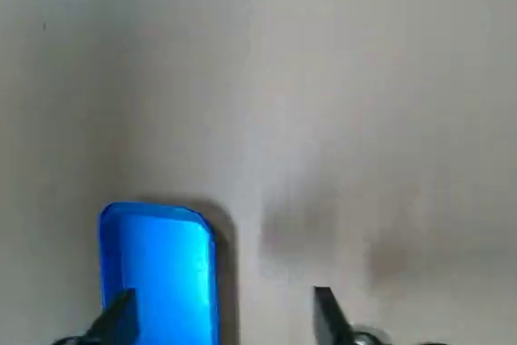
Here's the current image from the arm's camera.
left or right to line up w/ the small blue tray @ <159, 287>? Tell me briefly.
The small blue tray @ <159, 287> lies to the gripper's left.
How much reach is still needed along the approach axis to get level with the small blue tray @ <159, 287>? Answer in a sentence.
The along-axis distance from the fingertips to the small blue tray @ <159, 287> works out to 6.4 cm.
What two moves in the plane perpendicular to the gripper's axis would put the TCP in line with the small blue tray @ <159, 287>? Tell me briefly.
Move 4.7 cm to the left and 2.7 cm down.
